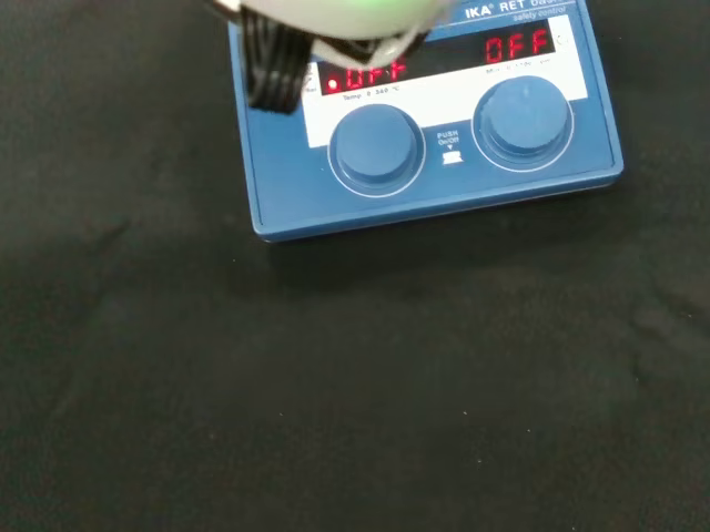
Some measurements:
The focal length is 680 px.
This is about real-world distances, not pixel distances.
distance from pixel (495,326) to pixel (646,109) is roughly 14 centimeters
Relative to the camera, pixel (667,313) sits at a depth of 31 centimeters.
Relative to the camera, pixel (646,109) sits at a depth of 35 centimeters.
Relative to the camera, pixel (247,263) sits at a depth of 34 centimeters.
The z-distance from the camera to pixel (401,296) is 33 centimeters.
Measured from the camera, pixel (466,405) is 30 centimeters away.
